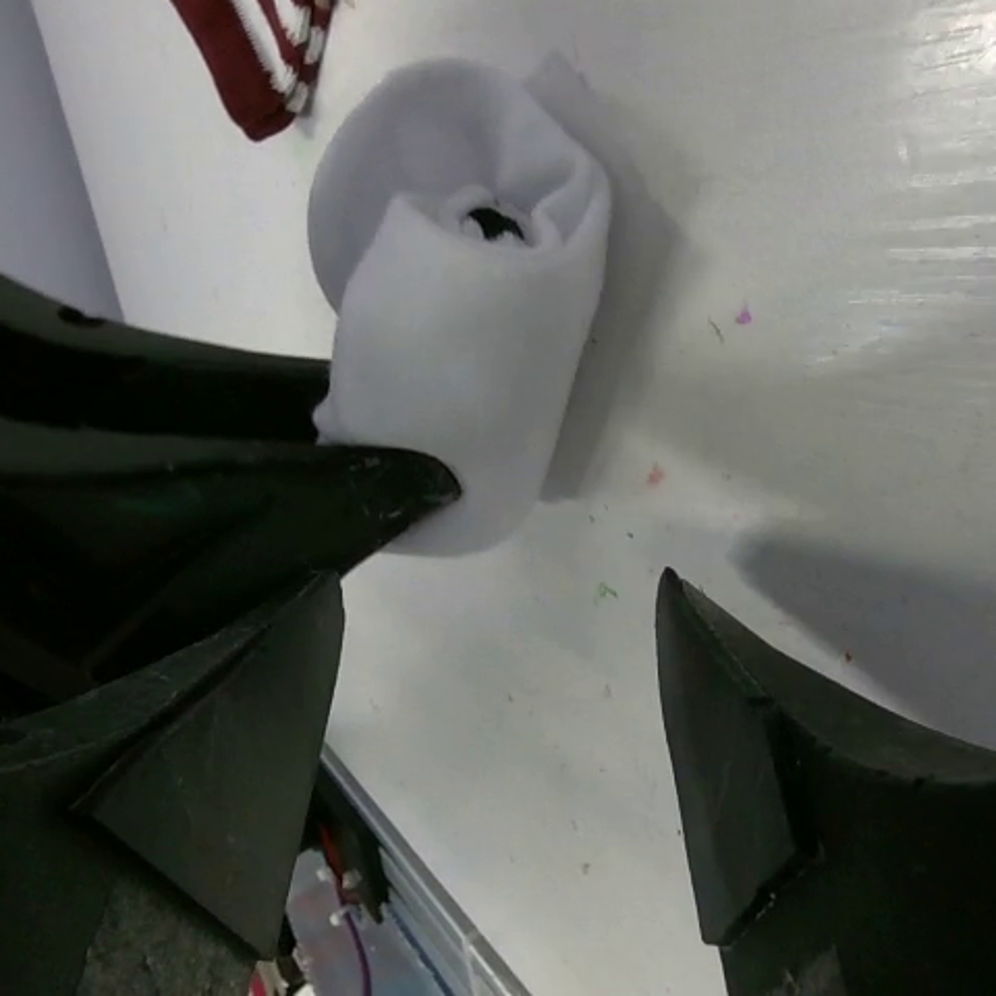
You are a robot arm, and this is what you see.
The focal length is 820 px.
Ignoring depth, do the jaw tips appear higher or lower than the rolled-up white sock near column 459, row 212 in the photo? In the photo, the jaw tips appear lower than the rolled-up white sock near column 459, row 212.
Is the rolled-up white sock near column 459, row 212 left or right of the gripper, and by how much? About 0.7 centimeters to the left.
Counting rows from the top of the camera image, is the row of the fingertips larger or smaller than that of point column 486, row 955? The row number is smaller for the fingertips.
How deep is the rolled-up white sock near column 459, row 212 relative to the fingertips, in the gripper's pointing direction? That'd be 5.3 centimeters.
